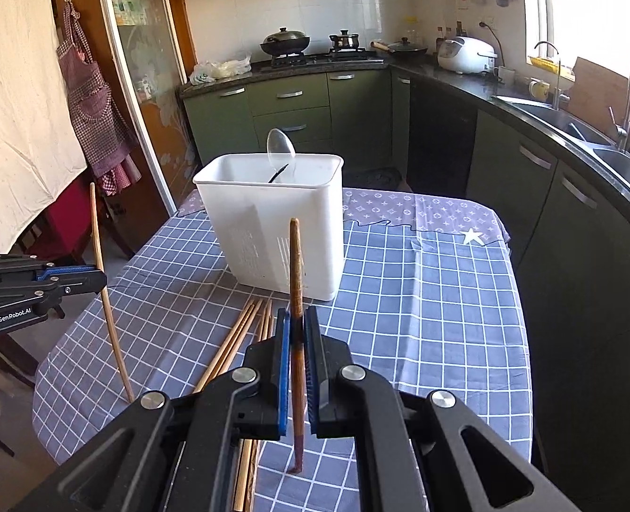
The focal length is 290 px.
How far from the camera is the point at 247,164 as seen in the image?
0.997 feet

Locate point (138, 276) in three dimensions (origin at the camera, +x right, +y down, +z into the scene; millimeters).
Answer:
(-280, 34, 403)

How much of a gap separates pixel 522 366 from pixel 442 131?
3.784ft

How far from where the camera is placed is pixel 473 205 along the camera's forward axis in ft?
1.50

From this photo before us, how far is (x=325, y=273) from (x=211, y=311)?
0.506ft

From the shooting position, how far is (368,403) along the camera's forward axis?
67mm

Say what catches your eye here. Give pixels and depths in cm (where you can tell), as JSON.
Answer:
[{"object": "darker chopstick", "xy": [295, 267]}, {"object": "white utensil holder", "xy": [276, 225], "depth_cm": 27.3}]

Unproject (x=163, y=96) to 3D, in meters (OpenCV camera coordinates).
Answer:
(-0.805, -0.868, 1.246)

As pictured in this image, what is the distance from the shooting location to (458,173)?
1.08 metres

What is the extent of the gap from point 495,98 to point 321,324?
100.3 cm

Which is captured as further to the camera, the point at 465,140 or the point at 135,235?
the point at 135,235

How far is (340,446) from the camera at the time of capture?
21.9cm

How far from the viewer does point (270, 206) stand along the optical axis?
0.26 m

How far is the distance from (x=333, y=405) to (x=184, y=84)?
2035 mm

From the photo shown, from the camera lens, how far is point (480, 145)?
33.93 inches

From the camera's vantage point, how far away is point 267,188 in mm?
243

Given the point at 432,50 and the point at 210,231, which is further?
the point at 432,50
